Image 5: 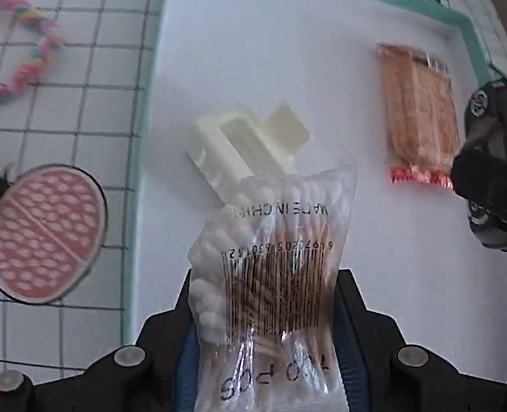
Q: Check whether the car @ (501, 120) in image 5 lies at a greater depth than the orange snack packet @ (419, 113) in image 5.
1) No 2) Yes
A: 1
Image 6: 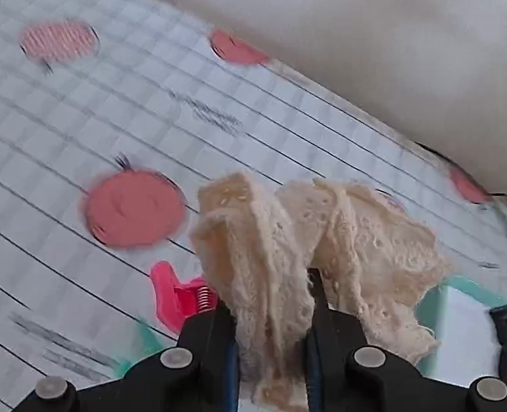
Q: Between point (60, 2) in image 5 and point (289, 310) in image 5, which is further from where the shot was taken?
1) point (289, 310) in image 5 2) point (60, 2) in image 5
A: 2
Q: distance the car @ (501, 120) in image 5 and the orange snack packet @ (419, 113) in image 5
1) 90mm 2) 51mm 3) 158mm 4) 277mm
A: 1
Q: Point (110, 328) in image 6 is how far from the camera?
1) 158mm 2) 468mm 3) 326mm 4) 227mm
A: 4
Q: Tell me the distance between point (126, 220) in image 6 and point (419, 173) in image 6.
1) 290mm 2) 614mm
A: 1
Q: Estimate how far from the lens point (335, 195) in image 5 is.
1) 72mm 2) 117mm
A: 2
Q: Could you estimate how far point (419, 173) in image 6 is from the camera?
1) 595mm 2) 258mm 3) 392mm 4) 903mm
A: 3
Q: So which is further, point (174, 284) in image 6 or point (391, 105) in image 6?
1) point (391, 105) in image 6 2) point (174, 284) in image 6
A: 1
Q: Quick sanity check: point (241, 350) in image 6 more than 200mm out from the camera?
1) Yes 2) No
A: 2
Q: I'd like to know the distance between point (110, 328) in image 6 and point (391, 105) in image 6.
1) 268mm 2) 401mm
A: 2
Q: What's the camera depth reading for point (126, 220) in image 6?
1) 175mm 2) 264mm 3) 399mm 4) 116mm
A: 2
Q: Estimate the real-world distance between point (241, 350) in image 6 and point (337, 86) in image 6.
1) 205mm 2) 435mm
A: 2
